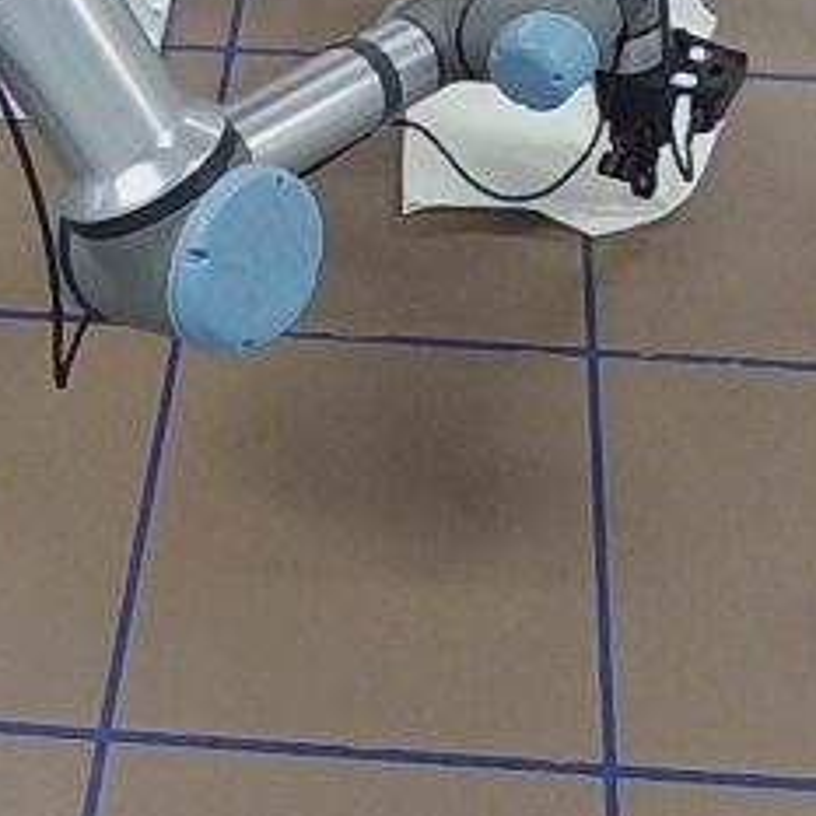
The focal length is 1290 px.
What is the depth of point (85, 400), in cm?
120.6
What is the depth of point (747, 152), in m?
1.394
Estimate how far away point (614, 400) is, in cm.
121.0
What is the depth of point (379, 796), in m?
0.999
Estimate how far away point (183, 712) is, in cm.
103.4
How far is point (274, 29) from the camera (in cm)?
151.2
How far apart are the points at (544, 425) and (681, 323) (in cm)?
18.6
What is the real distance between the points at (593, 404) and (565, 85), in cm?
32.6
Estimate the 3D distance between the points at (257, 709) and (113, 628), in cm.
14.2
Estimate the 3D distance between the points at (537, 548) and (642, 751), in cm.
19.2
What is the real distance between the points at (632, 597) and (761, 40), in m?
0.746
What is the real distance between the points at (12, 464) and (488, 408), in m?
0.438
